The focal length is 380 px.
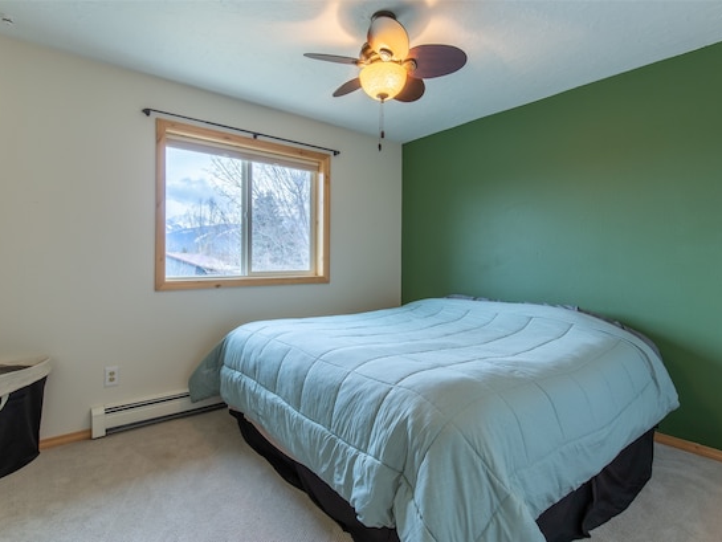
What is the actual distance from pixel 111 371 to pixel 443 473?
227 centimetres

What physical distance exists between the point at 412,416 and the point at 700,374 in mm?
2147

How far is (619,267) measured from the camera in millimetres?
2565

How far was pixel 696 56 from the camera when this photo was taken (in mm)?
2256

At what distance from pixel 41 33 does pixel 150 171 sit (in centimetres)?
86

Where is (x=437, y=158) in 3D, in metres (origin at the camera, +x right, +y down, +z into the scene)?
(0.74, -1.08, 3.68)

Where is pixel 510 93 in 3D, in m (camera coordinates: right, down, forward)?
(1.10, -1.31, 2.82)

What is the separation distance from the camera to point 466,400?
3.94ft

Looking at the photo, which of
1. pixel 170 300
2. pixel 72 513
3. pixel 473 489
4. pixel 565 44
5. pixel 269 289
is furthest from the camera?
pixel 269 289

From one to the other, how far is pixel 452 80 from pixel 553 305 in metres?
1.73

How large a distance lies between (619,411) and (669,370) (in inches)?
43.5

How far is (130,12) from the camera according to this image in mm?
1903

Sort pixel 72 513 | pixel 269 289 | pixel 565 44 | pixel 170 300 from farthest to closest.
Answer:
pixel 269 289 > pixel 170 300 > pixel 565 44 > pixel 72 513

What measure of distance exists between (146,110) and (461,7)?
79.4 inches

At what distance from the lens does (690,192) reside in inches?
90.3

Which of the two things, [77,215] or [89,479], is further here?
[77,215]

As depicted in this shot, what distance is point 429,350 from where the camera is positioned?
5.76 feet

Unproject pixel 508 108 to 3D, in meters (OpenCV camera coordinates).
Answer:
(1.18, -1.31, 3.09)

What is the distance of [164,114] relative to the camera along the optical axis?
2579 mm

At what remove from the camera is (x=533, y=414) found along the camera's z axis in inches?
49.8

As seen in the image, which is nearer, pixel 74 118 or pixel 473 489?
pixel 473 489

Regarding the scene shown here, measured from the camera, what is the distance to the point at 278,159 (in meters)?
3.18

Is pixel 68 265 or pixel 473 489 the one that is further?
pixel 68 265
